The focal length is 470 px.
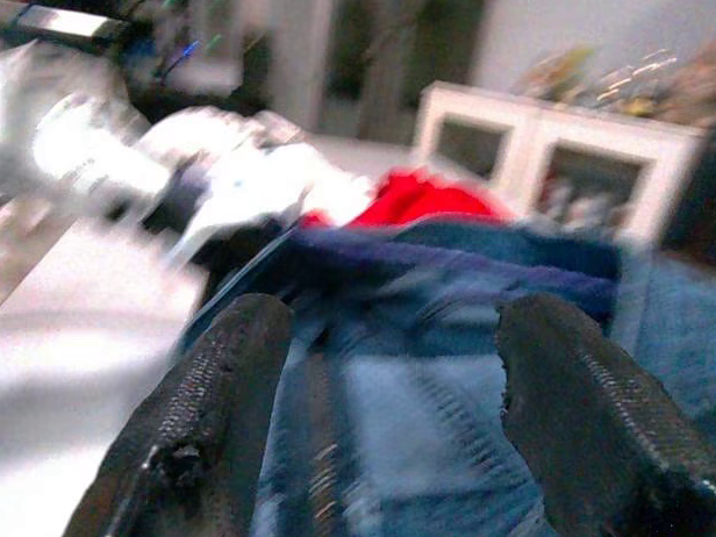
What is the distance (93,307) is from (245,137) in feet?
1.84

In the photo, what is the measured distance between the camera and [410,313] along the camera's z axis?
0.33 metres

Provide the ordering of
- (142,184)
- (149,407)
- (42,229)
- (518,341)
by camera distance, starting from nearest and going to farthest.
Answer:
(149,407), (518,341), (142,184), (42,229)

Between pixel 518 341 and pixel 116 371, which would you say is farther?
pixel 116 371

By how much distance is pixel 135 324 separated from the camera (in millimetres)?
338

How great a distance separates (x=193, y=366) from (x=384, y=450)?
0.696 feet

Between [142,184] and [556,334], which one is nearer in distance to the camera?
[556,334]

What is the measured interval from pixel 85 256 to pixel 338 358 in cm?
27.3

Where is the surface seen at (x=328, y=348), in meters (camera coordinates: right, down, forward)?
(-0.020, 0.054, 0.315)

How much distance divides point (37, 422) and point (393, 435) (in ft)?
0.63

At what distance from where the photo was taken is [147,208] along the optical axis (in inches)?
10.95

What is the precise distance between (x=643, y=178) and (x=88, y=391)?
120.8 centimetres

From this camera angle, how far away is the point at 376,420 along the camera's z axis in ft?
0.90

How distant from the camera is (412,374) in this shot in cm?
31.1

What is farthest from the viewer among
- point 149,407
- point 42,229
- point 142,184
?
point 42,229

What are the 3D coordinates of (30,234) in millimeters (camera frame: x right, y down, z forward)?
(-315, -33, 447)

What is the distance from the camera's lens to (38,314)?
1.097ft

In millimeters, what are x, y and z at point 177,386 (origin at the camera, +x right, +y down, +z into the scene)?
(-25, 16, 64)

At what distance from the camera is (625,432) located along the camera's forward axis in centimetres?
6.1

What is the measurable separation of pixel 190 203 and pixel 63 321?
0.461 feet

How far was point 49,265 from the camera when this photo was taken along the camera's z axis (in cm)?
40.1

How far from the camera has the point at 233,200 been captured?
0.947 feet

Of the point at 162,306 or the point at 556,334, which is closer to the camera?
the point at 556,334
